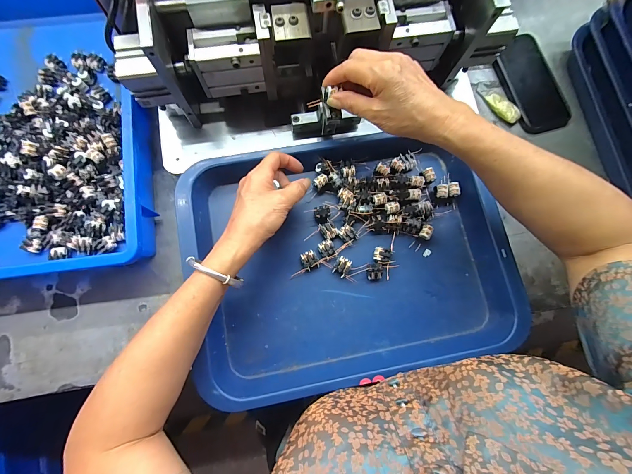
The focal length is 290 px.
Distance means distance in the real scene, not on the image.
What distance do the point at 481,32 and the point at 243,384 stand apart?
18.61 inches

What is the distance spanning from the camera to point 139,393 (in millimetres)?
234

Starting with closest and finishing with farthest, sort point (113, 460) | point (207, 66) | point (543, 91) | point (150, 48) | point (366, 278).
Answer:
point (113, 460)
point (150, 48)
point (207, 66)
point (366, 278)
point (543, 91)

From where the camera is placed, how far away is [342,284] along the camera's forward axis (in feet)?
1.204

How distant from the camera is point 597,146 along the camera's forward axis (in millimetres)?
444

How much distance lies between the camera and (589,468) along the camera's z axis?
162 mm

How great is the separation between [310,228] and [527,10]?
21.80 inches

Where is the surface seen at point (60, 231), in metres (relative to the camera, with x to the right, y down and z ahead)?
(-0.340, -0.007, 0.382)

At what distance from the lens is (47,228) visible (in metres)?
0.374

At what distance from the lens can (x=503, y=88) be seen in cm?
46.7

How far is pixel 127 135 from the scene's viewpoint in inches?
13.51

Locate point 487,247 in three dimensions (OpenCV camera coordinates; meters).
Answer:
(0.216, 0.013, 0.362)

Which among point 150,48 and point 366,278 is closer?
point 150,48

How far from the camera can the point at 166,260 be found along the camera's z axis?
402mm

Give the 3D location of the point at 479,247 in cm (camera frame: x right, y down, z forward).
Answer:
(21.2, 1.4, 37.3)

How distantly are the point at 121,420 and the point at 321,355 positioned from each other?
0.205 meters

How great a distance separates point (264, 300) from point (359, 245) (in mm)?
142

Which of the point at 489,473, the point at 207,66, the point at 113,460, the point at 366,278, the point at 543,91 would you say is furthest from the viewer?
the point at 543,91

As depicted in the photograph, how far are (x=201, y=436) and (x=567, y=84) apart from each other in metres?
1.405

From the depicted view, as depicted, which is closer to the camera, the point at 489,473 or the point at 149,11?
the point at 489,473

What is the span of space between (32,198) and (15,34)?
0.936 feet

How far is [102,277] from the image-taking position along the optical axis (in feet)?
1.282
